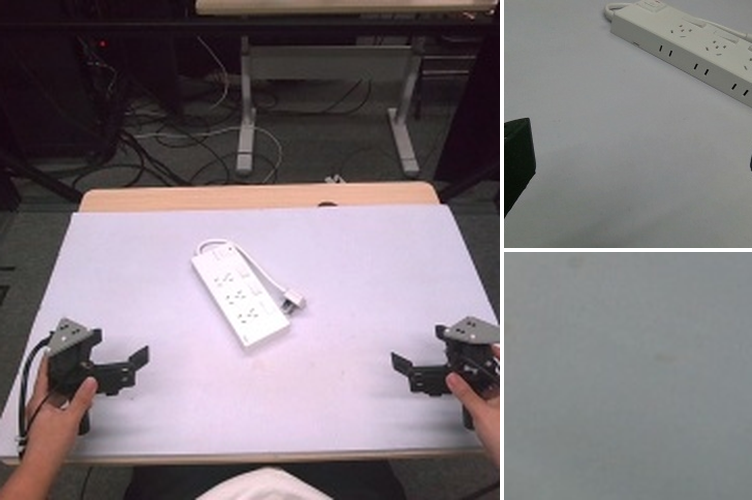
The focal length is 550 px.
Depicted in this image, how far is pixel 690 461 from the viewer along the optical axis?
6.08 inches

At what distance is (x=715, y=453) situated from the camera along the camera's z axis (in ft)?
0.511

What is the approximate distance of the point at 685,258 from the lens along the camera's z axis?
20.9 centimetres

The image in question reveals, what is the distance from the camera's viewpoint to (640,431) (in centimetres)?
16.0

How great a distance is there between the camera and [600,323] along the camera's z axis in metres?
0.188

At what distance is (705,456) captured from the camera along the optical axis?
0.155 meters

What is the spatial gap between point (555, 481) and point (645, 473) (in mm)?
25

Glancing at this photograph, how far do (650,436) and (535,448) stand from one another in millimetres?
34

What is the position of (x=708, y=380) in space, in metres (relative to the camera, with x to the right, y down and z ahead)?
(0.025, 0.001, 0.172)

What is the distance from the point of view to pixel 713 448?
0.157 m

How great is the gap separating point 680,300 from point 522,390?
0.215 ft

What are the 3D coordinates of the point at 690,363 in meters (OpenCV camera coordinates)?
(0.020, -0.004, 0.176)

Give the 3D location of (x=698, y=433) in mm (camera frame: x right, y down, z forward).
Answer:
(20, 17, 160)

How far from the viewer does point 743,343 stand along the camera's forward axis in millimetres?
181

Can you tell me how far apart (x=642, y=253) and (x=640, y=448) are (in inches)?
3.45

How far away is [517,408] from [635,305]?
58 millimetres

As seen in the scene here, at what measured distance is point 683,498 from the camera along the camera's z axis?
147mm
